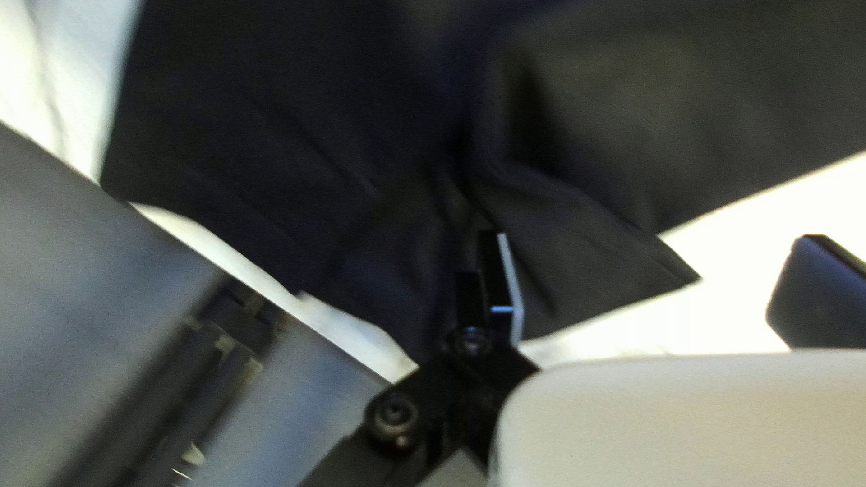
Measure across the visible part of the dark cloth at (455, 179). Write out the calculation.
Actual size ≈ 30.1 cm
Edge pixels: (102, 179), (786, 179)
Size in pixels = 786 − 102 = 684 px
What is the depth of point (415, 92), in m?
0.170
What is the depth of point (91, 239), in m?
0.269
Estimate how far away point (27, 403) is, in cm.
22.1
